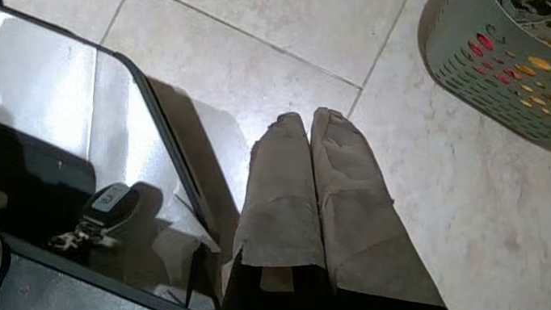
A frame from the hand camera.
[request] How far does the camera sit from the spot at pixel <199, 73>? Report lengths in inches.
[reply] 27.0
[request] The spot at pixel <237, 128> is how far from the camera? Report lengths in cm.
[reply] 67.9
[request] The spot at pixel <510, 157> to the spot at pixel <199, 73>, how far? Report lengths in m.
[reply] 0.409
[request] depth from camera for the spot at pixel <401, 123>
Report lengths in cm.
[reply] 67.0
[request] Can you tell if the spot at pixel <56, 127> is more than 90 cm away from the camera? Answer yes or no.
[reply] no
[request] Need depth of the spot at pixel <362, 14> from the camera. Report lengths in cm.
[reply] 68.0
